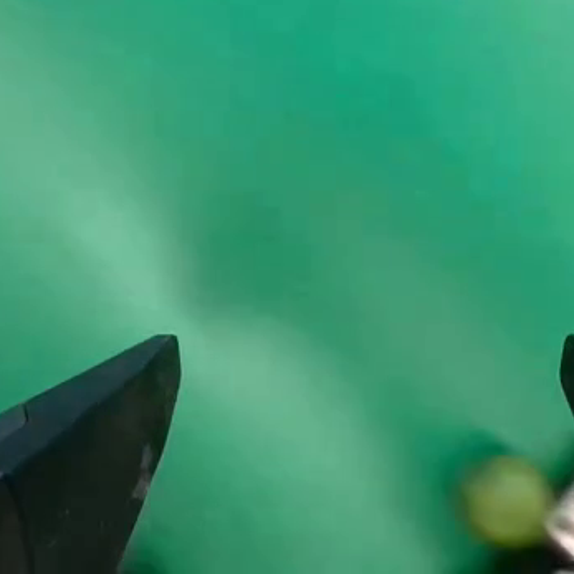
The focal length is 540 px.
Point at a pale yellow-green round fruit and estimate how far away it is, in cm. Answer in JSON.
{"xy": [507, 492], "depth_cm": 31.1}
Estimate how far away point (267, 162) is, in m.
0.300
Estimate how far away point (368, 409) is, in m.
0.322
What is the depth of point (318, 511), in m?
0.324
